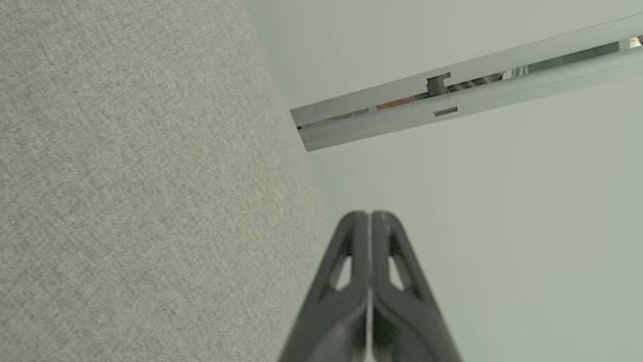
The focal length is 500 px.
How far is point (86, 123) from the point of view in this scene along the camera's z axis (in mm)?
205

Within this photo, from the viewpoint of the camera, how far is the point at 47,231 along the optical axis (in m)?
0.177

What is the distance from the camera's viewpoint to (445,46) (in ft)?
2.271

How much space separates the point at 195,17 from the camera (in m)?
0.309

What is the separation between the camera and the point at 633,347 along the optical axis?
92.2cm

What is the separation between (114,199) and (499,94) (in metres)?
0.626

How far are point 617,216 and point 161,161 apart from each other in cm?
78.0

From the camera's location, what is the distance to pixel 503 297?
0.910m

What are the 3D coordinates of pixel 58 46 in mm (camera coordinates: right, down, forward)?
(-103, -53, 201)

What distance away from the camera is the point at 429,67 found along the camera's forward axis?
2.334 ft

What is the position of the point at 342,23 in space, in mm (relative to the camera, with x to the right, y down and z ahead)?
(31, -221, 702)

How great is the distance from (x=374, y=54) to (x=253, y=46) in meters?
0.363

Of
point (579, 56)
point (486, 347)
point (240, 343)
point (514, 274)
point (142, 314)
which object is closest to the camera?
point (142, 314)

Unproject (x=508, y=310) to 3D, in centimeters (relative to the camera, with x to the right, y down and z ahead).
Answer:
(36.4, 25.1, 92.4)

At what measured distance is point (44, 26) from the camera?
0.197 metres

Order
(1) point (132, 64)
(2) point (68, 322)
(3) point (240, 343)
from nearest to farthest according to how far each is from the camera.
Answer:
(2) point (68, 322)
(1) point (132, 64)
(3) point (240, 343)

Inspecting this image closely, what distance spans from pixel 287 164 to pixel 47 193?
22.4cm

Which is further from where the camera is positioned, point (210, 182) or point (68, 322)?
point (210, 182)

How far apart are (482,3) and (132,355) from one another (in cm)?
62.2

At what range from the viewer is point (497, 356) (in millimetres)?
997

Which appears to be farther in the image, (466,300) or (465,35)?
(466,300)

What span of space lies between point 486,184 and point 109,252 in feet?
2.263

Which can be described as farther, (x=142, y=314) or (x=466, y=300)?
(x=466, y=300)
